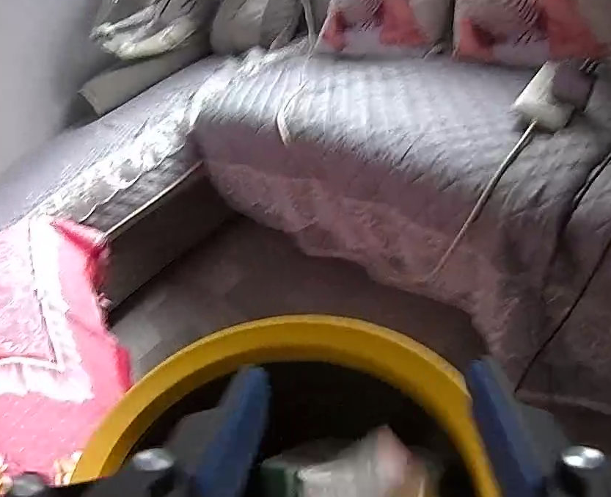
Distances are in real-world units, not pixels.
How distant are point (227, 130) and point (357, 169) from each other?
17.60 inches

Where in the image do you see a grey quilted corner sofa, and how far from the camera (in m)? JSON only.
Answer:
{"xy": [440, 157], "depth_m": 0.568}

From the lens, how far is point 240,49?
1517mm

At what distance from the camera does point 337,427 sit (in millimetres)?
291

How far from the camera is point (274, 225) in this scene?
1.04 meters

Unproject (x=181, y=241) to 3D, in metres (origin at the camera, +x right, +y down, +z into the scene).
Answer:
(-0.369, -0.020, 1.308)

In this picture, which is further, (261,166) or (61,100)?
(61,100)

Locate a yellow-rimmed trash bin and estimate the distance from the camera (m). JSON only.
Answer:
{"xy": [293, 337], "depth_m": 0.282}

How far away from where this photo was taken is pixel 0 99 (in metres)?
1.59

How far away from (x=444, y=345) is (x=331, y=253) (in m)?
0.28

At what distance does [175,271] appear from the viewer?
1357 mm

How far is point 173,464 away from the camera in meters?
0.08

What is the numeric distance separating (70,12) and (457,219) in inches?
77.28

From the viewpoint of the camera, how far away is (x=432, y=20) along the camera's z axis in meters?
0.91

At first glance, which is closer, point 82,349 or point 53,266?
point 82,349

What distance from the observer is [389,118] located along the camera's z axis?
69.8 centimetres

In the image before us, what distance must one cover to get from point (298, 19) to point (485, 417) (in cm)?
152.8

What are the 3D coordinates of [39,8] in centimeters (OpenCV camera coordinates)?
(-121.7, -104.5, 153.5)

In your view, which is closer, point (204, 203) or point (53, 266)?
point (53, 266)
